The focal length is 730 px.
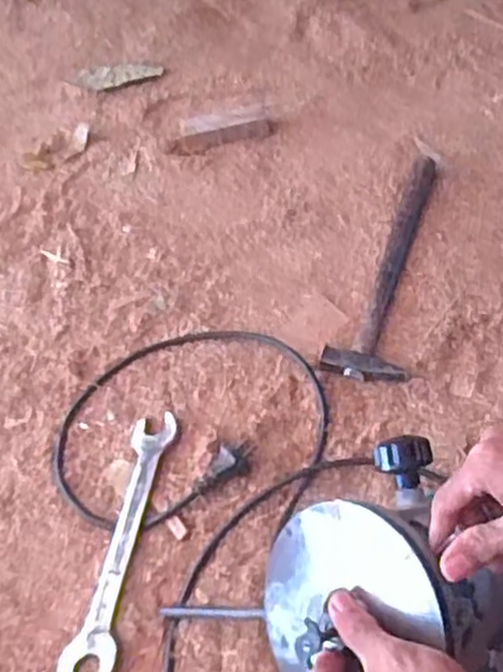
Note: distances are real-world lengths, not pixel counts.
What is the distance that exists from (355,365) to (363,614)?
311 mm

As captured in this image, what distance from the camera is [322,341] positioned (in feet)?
2.513

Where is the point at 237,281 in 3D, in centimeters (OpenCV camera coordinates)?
(-1.0, -6.4, 84.5)

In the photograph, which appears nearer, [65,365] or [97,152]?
[65,365]

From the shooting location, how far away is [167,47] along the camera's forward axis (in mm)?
1115

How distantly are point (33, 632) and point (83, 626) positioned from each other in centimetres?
4.4

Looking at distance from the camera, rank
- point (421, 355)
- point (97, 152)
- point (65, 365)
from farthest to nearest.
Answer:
1. point (97, 152)
2. point (65, 365)
3. point (421, 355)

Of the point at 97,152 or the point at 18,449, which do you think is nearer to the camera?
the point at 18,449

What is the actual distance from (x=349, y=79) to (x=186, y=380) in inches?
19.65

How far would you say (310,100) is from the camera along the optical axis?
3.232ft

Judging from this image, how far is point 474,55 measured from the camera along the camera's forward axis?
38.32 inches

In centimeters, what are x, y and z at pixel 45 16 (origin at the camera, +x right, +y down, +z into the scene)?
(-31.8, -51.2, 121.2)

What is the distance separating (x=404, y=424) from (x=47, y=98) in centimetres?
72.2

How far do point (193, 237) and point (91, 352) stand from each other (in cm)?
17.9

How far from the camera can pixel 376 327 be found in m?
0.755

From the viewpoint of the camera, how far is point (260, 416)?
0.737m

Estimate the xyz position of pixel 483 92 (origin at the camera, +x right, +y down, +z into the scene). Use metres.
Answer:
(0.314, -0.331, 0.931)

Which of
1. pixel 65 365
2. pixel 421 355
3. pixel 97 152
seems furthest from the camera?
pixel 97 152

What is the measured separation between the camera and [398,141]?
914 mm

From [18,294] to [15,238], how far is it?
87 mm

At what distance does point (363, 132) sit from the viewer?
3.048ft

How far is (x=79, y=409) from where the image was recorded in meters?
0.796
